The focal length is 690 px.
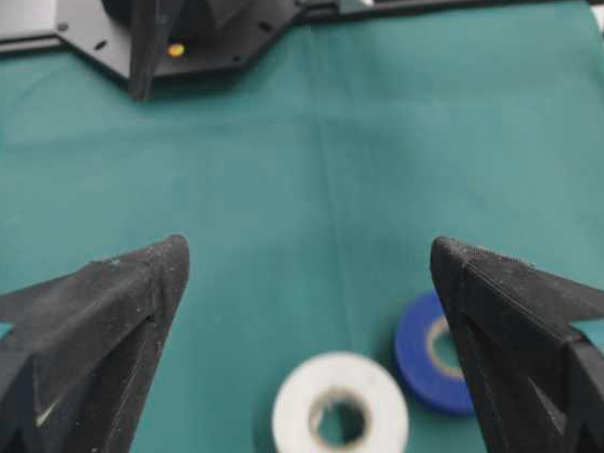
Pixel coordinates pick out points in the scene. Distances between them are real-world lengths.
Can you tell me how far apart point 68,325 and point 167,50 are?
473 millimetres

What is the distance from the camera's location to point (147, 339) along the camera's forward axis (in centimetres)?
14.1

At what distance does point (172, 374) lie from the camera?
0.428m

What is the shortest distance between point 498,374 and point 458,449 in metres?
0.291

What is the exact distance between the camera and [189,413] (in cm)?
41.6

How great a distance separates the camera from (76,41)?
1.801ft

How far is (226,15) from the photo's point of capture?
546 mm

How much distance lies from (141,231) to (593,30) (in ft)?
1.304

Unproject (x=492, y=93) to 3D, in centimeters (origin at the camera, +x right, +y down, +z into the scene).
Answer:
(14.9, -10.4, 53.9)

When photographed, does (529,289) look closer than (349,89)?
Yes

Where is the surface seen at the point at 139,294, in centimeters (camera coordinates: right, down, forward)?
(-3.0, 1.3, 13.0)

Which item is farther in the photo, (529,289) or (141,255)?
(141,255)

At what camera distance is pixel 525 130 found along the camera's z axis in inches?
20.48

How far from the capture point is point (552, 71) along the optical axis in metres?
0.549

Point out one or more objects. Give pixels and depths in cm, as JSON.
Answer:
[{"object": "white tape", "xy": [340, 405], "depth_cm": 41.4}]

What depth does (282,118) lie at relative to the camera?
0.530 m

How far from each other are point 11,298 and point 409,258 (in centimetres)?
37.4
